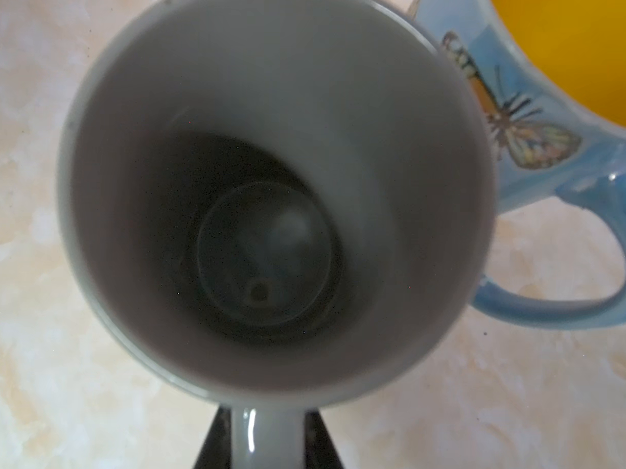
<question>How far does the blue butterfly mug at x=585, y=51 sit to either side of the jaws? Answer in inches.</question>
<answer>Right by 4.6 in</answer>
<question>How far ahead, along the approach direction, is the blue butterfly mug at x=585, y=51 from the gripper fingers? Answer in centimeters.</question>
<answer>About 7.0 cm</answer>
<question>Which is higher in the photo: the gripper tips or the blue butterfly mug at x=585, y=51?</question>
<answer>The blue butterfly mug at x=585, y=51</answer>
